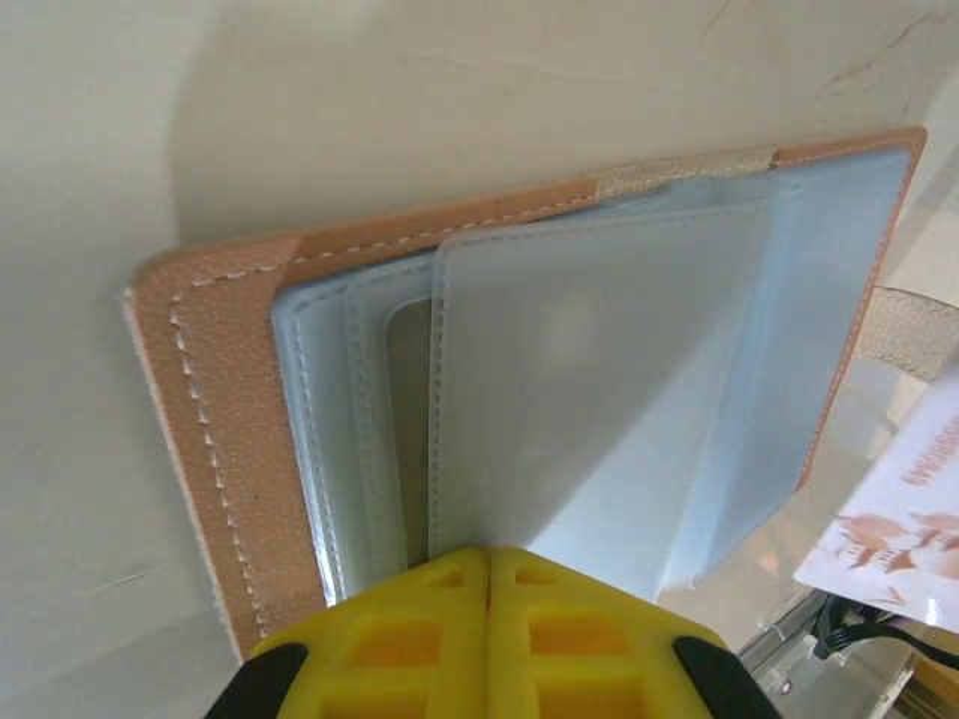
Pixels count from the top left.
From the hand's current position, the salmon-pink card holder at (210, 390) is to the left.
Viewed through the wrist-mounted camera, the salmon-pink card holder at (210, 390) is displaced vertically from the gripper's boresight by 4 cm up.
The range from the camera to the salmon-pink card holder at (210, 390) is 6 cm.
